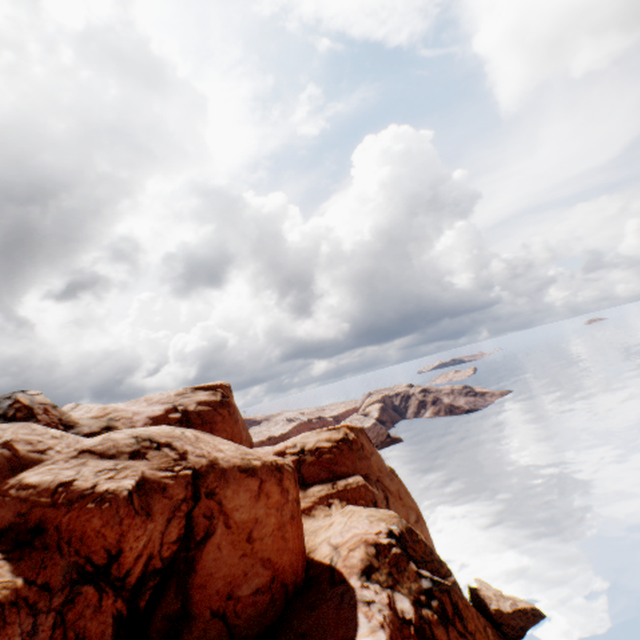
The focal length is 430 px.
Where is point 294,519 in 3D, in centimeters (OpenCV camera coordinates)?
(-183, 1311, 2914)

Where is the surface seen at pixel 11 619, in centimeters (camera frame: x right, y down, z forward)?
(-1178, 1135, 1643)

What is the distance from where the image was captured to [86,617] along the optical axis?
18.7 meters

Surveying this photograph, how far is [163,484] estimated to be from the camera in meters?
23.4

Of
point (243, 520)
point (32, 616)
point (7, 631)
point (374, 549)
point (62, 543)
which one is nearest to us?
point (7, 631)

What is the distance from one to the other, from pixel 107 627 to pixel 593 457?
7947 centimetres

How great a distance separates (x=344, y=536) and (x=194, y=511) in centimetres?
1112

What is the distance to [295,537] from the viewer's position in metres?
28.8

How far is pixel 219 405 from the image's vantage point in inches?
1435

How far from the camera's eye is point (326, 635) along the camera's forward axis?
78.2 ft

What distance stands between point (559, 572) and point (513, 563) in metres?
5.03

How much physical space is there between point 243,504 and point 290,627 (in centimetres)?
682

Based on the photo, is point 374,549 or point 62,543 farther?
point 374,549

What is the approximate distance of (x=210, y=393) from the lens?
37295 millimetres

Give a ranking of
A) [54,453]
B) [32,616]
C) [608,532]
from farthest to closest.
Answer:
[608,532]
[54,453]
[32,616]

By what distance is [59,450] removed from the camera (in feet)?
79.7

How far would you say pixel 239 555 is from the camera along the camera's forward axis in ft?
84.0

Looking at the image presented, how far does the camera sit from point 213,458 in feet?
89.5

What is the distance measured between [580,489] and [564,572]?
70.8 feet

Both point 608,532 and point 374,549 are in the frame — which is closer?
point 374,549

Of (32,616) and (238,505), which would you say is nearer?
(32,616)

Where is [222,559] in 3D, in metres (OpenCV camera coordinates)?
(-5.65, 13.51, 24.92)

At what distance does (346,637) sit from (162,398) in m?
21.4
